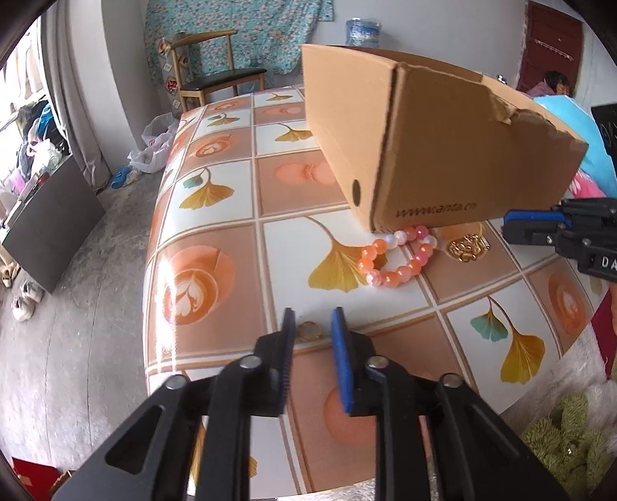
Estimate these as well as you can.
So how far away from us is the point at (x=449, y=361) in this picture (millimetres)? roughly 101 mm
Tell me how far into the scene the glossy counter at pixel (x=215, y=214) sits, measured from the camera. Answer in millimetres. roughly 173 mm
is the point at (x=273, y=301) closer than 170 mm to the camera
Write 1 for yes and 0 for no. 1
